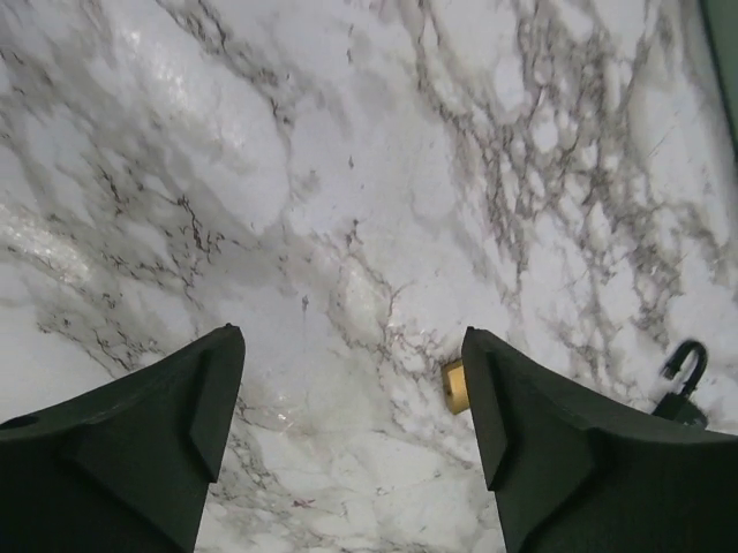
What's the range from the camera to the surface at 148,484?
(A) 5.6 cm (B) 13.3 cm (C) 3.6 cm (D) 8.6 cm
(D)

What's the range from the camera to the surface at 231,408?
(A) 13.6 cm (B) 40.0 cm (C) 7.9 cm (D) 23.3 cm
(A)

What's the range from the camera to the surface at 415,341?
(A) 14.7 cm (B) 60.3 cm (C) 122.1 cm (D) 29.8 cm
(D)

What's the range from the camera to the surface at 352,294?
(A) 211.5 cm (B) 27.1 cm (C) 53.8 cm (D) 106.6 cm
(B)

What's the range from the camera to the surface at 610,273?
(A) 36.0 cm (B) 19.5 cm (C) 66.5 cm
(A)

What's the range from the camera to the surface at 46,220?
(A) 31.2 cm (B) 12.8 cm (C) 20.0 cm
(C)

